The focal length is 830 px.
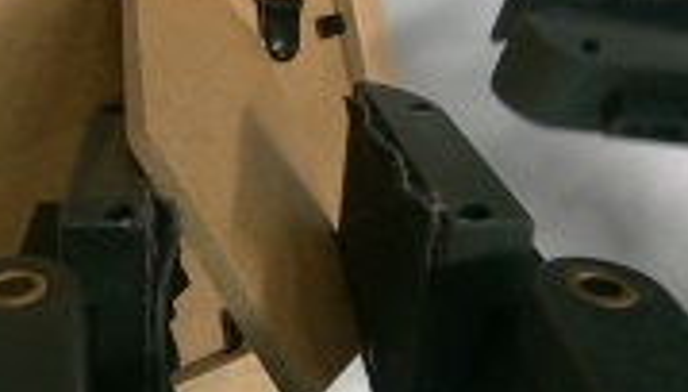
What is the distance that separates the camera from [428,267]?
0.254 feet

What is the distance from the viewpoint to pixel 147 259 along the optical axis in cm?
7.2

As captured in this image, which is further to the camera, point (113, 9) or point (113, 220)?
point (113, 9)

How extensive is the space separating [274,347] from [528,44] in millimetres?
92

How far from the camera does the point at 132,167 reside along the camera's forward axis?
8.0 centimetres

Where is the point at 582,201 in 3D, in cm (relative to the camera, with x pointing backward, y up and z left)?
(-27.6, -0.1, -7.1)

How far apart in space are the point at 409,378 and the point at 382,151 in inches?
0.91

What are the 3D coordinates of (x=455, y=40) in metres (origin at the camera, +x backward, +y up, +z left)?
(-0.259, 0.047, -0.032)

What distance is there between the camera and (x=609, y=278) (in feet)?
0.251

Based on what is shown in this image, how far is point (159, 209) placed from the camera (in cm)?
7.8

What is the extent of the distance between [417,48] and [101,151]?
0.565 ft

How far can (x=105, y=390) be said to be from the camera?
7.4cm

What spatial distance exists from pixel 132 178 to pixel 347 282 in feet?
0.100

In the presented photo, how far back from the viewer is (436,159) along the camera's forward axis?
86 mm

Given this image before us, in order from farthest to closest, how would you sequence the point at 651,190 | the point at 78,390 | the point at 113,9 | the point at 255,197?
the point at 651,190, the point at 113,9, the point at 255,197, the point at 78,390

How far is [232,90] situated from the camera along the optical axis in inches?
4.06

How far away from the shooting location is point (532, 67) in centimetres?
15.5

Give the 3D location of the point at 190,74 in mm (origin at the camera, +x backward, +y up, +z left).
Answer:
(-94, 14, 18)

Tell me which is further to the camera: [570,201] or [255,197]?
[570,201]

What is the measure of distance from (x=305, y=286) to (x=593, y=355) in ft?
0.105

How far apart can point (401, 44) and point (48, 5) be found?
14.0 centimetres

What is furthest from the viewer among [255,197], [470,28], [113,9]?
[470,28]

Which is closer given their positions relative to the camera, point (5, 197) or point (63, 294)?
point (63, 294)
